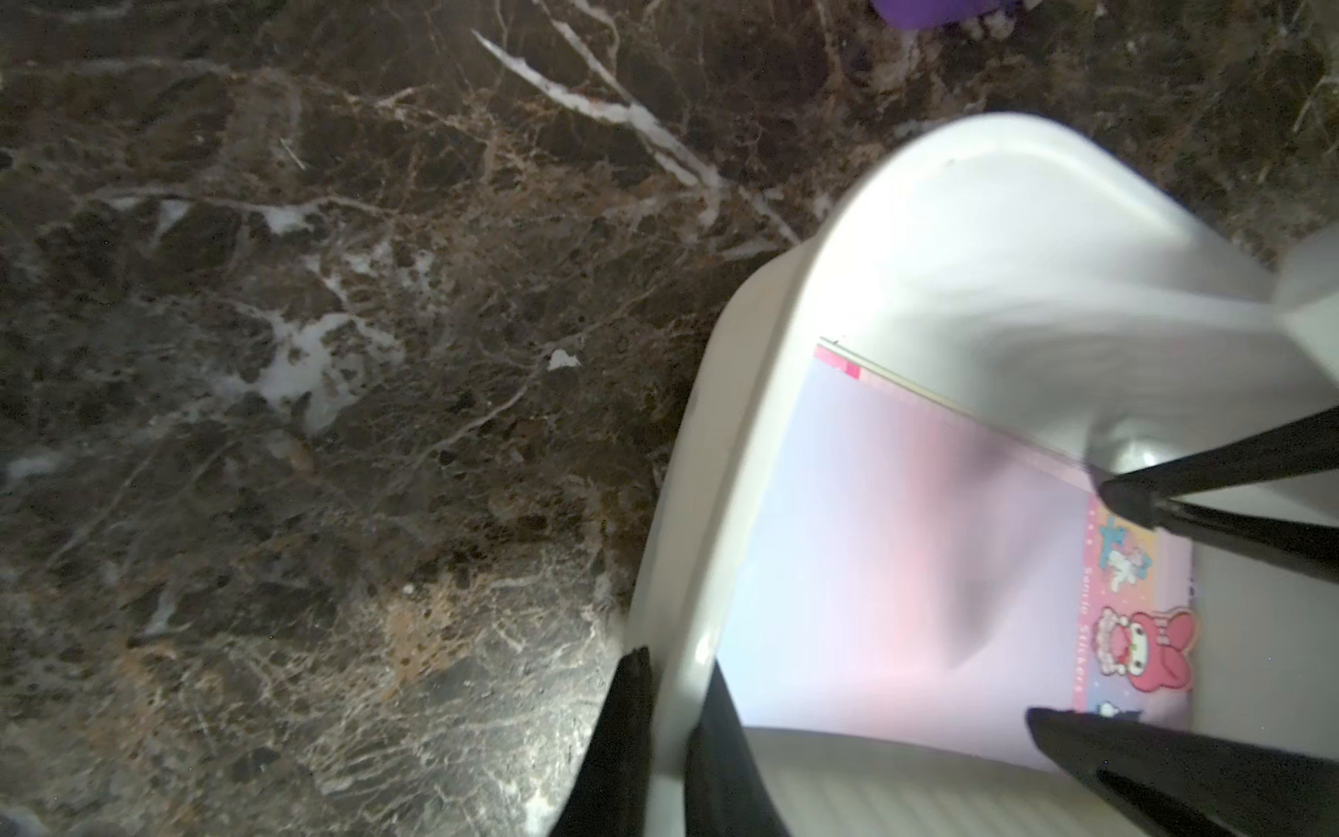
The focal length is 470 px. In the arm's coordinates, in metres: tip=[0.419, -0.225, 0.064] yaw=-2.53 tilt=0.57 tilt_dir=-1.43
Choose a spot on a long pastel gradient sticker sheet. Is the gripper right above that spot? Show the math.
Long pastel gradient sticker sheet: at (941, 562)
Going straight down, the gripper lands at: (614, 593)
Offset right in the picture ~ 0.101 m
Offset up in the picture ~ 0.006 m
Picture right, in the arm's axes = (cos(yaw), sin(yaw)) = (cos(-2.53), sin(-2.53)) = (-0.819, -0.574)
Picture up, in the arm's axes = (-sin(yaw), cos(yaw)) = (0.574, -0.819)
Move = offset right * picture right + offset up * picture up = 0.101 * (-0.819, -0.574) + 0.006 * (0.574, -0.819) = (-0.079, -0.063) m
Target = tip + move = (0.419, -0.225) + (-0.079, -0.063) = (0.340, -0.288) m
Length of the move = sqrt((-0.079)**2 + (-0.063)**2) = 0.101 m
Lined up (within 0.02 m)? 0.101 >= 0.02, so no
